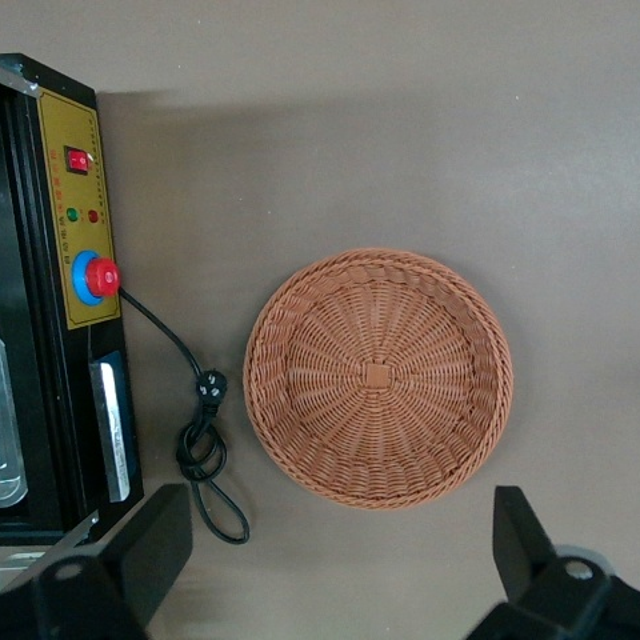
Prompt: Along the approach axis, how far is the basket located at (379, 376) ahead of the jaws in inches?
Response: 16.9

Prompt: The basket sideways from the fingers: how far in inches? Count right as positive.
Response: +0.3

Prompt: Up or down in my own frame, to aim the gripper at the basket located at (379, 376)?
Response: down

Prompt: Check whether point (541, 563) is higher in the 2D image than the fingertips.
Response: no

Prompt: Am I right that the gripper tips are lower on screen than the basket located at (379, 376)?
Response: yes

